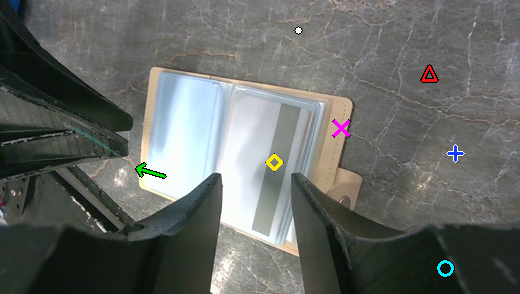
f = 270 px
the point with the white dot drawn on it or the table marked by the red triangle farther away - the point with the white dot drawn on it
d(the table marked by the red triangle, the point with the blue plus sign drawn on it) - 4 centimetres
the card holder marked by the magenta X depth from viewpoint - 15 centimetres
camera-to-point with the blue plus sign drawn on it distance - 13 centimetres
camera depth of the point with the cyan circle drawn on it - 3 centimetres
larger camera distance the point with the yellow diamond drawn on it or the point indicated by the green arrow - the point indicated by the green arrow
